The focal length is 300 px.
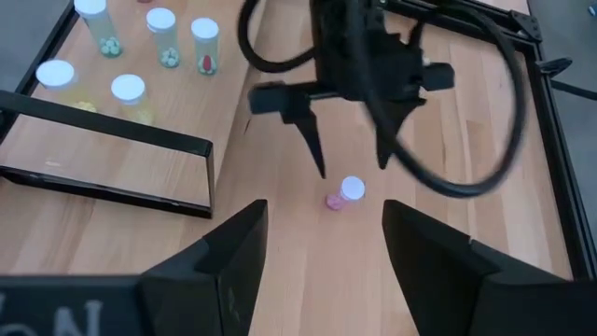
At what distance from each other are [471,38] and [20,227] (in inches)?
28.70

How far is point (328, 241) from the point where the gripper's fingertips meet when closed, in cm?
26.5

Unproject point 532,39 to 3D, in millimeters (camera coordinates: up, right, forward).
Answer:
(243, 449, 572)

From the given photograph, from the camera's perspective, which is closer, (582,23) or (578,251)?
(578,251)

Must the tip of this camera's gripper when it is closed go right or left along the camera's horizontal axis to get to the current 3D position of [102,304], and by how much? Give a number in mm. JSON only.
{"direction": "left", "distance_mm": 33}

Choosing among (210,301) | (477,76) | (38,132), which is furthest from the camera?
(477,76)

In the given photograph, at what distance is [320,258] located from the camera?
1.160 ft

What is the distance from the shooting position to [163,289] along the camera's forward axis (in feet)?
0.13

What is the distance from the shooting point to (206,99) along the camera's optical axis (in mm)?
343

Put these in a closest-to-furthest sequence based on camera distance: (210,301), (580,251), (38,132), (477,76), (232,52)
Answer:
(210,301) < (38,132) < (232,52) < (580,251) < (477,76)

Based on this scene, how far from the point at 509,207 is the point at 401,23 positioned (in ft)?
1.16

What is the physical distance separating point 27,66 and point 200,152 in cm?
35.8

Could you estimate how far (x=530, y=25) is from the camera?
582mm

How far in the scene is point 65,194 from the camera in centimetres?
31.7

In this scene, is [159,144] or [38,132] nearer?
[159,144]

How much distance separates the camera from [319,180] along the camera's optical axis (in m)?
0.39

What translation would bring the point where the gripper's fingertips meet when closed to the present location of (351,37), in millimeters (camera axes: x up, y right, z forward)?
(113, 28, 111)

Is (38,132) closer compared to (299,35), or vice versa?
(38,132)

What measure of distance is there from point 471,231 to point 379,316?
18.1 centimetres

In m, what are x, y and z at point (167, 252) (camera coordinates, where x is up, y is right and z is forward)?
(-0.091, -0.138, 0.319)

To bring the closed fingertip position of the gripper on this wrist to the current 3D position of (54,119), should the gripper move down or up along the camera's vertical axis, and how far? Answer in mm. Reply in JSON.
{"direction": "up", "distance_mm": 45}

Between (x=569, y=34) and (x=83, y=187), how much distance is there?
3158 millimetres

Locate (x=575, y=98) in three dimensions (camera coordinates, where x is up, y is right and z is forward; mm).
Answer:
(436, 1777, 1917)

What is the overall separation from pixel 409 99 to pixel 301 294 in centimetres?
23.2

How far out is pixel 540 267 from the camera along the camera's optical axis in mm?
416

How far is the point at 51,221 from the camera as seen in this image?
0.30 meters

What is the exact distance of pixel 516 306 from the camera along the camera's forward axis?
5.2 centimetres
